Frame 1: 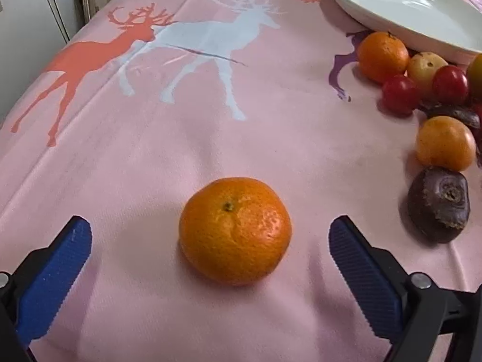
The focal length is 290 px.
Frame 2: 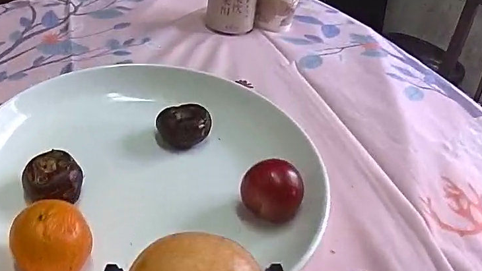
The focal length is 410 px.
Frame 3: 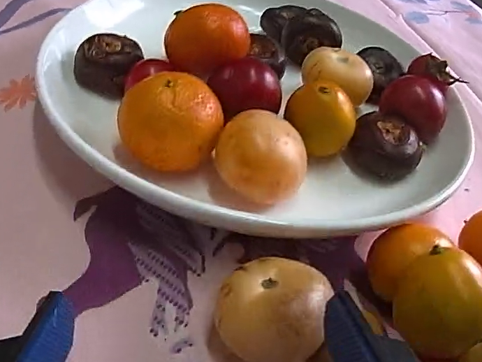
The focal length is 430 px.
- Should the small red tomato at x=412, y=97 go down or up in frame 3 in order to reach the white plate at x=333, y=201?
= down
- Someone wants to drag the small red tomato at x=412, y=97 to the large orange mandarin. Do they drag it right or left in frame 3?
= left
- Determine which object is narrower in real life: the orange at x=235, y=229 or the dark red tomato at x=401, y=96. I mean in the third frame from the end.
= dark red tomato
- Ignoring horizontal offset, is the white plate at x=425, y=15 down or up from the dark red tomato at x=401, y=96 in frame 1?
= up
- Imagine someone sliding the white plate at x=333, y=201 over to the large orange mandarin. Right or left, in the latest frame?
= left
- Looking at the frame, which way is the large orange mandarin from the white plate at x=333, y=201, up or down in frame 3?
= up
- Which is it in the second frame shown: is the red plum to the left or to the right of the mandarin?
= right
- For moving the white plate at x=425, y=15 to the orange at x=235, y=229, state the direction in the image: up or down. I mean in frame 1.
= down
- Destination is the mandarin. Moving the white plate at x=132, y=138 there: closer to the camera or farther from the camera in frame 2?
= closer
